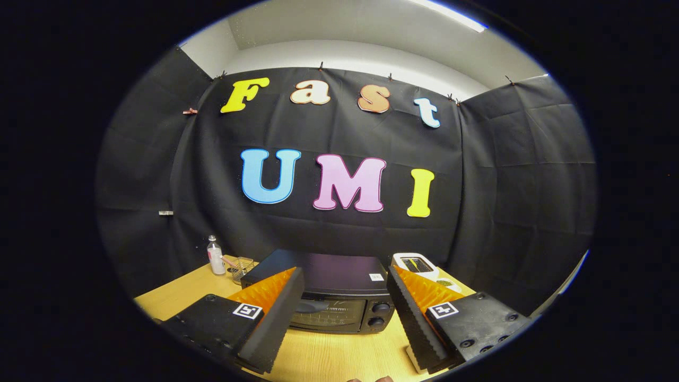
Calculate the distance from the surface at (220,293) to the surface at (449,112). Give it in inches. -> Straight line: 69.0 inches.
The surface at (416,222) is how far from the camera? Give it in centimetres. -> Roughly 93.2 centimetres.
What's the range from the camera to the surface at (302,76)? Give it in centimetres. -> About 82.6 centimetres.
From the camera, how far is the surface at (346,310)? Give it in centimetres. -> 27.3 centimetres.
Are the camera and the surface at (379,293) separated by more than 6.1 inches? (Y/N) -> Y
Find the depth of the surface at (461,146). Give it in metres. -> About 1.001 metres.
